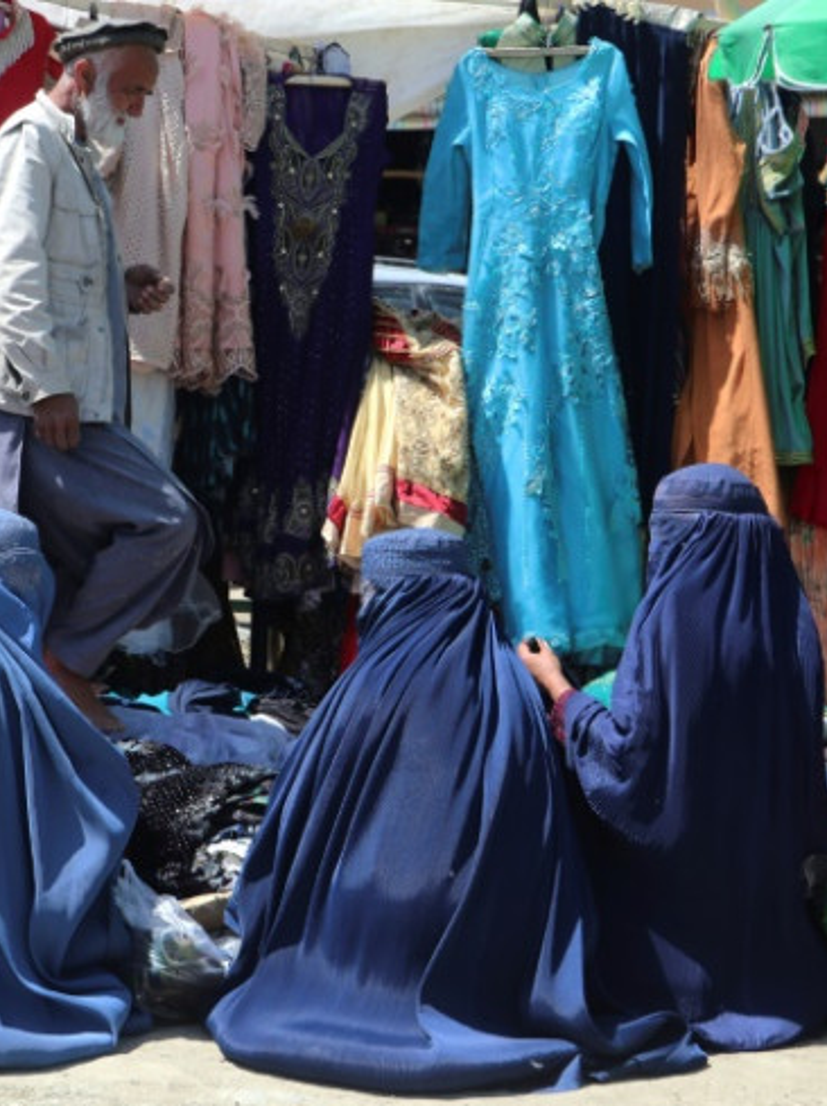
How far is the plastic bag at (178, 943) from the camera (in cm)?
467.2
